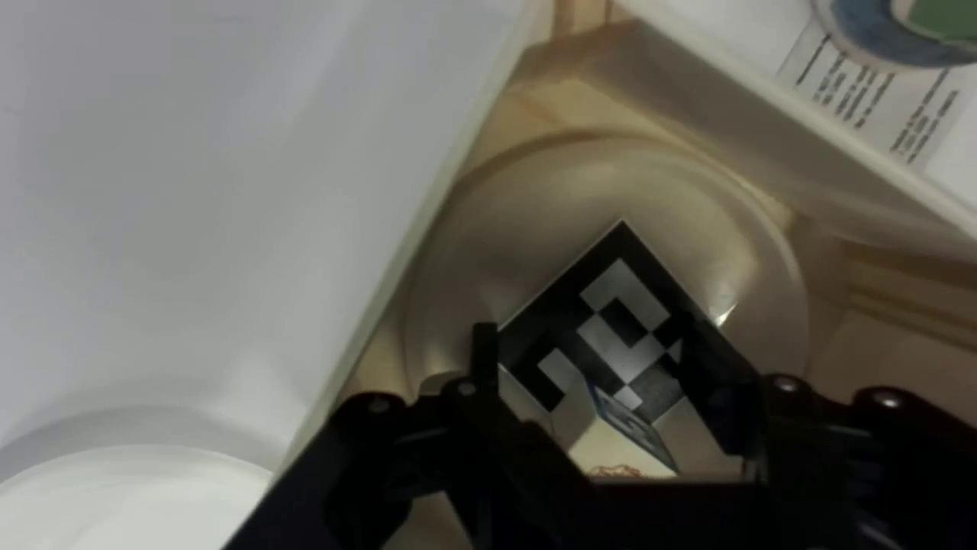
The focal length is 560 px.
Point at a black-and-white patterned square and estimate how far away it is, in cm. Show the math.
Location: (598, 329)
Edges: (543, 406), (677, 285)
Size in pixels = sqrt((677 - 543)**2 + (406 - 285)**2) = 181 px
True size ~ 5.3 cm
Depth = focal length * true size / size in pixels = 560 * 5.3 / 181 = 16.4 cm
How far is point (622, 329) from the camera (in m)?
0.165
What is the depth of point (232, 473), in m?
0.169
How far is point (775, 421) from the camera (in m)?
0.102
